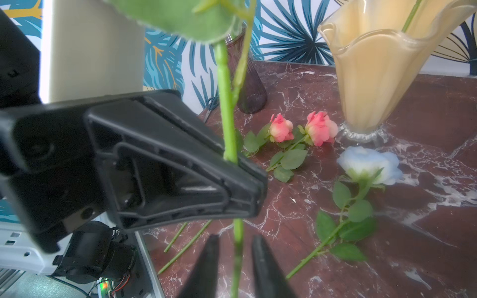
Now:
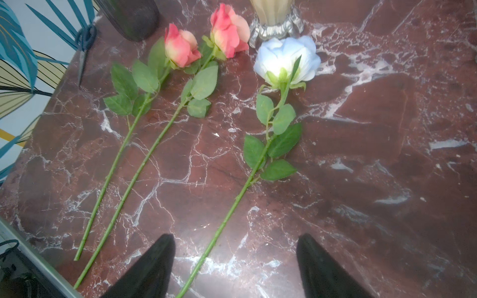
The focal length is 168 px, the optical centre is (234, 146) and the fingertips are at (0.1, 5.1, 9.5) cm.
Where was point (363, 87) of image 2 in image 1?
[449, 209]
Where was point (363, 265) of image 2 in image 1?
out of view
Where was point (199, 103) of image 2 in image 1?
[284, 171]
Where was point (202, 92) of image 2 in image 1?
[290, 164]
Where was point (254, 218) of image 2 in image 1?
[315, 287]
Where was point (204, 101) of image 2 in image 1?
[289, 171]
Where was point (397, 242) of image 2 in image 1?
out of view
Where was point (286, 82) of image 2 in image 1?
[366, 180]
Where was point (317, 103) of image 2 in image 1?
[395, 207]
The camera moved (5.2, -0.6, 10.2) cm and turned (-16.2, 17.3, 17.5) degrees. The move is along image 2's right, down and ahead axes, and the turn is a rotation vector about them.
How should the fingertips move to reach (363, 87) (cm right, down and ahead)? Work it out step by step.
In image 1: (449, 209)
Lens distortion: small, but non-square pixels can throw off triangulation
Estimated depth ≈ 23.4 cm
Right of the camera ≈ 18.0 cm
Down from the camera ≈ -7.7 cm
From the fingertips = (right, down, depth) - fingertips = (18.0, -7.7, 23.4) - (0.1, 5.1, 9.5) = (17.9, -12.8, 13.9) cm
Would closing now pinch that exact spot? no
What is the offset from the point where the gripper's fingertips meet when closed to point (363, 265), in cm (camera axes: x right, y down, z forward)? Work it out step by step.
In image 1: out of view, so can't triangulate
Estimated depth ≈ 18.8 cm
Right of the camera ≈ 14.5 cm
Down from the camera ≈ 12.5 cm
From the fingertips = (right, down, depth) - fingertips = (14.5, 12.5, 18.8) - (0.1, 5.1, 9.5) = (14.4, 7.4, 9.3) cm
Would closing now pinch that exact spot? no
